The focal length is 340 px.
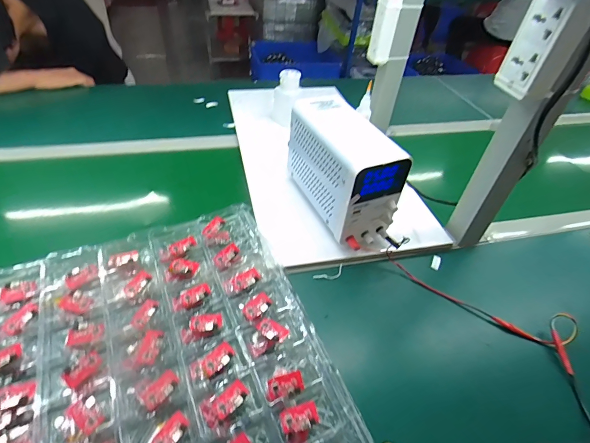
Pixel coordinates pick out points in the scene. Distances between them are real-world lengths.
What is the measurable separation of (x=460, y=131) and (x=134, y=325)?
754 millimetres

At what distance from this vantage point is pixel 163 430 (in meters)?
0.316

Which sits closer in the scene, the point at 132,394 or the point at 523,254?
the point at 132,394

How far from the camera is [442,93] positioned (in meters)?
1.063

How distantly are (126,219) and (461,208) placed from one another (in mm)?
1196

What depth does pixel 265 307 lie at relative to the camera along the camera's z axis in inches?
16.12

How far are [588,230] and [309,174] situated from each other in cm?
48.2

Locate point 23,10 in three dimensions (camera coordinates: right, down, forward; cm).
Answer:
(-68.7, -53.3, 81.4)

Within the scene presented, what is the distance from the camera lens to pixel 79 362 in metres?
0.348

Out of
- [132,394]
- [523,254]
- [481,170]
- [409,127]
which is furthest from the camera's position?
[409,127]

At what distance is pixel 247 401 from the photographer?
13.89 inches

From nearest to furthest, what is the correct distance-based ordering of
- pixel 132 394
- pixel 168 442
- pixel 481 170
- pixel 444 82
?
1. pixel 168 442
2. pixel 132 394
3. pixel 481 170
4. pixel 444 82

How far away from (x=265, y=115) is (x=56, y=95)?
56.1 centimetres

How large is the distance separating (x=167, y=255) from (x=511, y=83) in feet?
1.564

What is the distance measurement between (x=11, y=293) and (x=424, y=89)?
3.915 ft

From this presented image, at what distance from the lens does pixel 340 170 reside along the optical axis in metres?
0.449

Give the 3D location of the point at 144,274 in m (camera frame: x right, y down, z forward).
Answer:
(-0.196, 0.068, 0.434)

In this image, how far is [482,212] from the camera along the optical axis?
54.6 centimetres

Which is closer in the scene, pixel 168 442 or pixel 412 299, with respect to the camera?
pixel 168 442

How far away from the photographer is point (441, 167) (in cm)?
92.7

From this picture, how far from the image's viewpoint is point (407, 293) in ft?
1.617

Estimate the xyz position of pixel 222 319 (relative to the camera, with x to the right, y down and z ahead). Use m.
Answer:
(-0.087, 0.116, 0.404)

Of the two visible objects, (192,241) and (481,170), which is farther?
(481,170)
